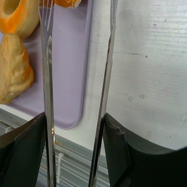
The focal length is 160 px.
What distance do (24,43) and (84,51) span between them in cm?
13.1

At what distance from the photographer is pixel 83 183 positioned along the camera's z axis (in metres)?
0.29

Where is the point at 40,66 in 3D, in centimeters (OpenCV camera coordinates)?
(-9.3, -4.6, 27.8)

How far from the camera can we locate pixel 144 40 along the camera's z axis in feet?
0.64

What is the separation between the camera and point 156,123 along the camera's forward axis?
203mm

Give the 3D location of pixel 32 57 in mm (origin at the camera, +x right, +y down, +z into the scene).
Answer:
(-110, -64, 283)

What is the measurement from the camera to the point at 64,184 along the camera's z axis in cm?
31.0

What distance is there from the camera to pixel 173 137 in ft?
0.65

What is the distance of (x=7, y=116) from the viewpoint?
37.4 cm

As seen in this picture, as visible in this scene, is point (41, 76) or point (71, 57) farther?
point (41, 76)

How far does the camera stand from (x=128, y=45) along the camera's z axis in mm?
203

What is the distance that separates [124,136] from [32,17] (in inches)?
8.75

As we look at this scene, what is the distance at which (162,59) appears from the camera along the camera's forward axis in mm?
188

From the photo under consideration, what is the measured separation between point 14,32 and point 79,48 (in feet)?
0.34

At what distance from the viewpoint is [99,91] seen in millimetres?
234

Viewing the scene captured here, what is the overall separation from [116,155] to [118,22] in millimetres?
167

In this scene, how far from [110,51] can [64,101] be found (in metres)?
0.11

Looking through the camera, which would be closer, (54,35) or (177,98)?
(177,98)

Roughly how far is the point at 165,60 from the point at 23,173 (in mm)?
176

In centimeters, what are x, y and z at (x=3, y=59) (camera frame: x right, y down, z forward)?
(-13.6, -5.2, 23.6)

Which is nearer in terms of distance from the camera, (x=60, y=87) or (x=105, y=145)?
(x=105, y=145)

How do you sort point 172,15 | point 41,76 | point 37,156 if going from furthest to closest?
point 41,76, point 172,15, point 37,156

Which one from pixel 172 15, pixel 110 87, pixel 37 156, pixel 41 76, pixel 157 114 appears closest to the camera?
pixel 37 156
